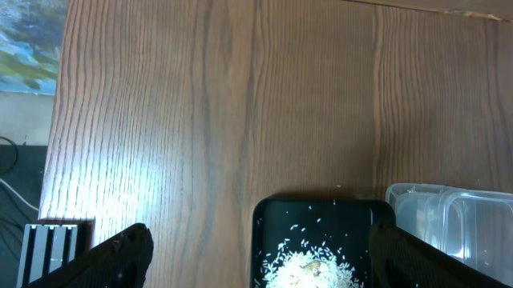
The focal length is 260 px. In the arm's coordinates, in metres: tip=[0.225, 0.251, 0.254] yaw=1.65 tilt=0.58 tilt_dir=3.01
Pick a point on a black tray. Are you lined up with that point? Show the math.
Black tray: pixel (348, 217)
Spot straight below the gripper: (230, 190)
Error right in the picture ≈ 0.168 m
Error up in the picture ≈ -0.037 m
Picture right, in the arm's axes = (cos(yaw), sin(yaw)) = (cos(1.65), sin(1.65)) = (-0.079, 0.997)
Picture up, in the arm's axes = (-sin(yaw), cos(yaw)) = (-0.997, -0.079)
Move = error right × picture right + error up × picture up = 0.168 × (-0.079, 0.997) + (-0.037) × (-0.997, -0.079) = (0.024, 0.170) m
Target = tip + move = (0.225, 0.251) + (0.024, 0.170) = (0.249, 0.421) m
Distance to move = √(0.024² + 0.170²) = 0.172 m
Lined up (within 0.02 m)? 0.172 ≥ 0.02, so no
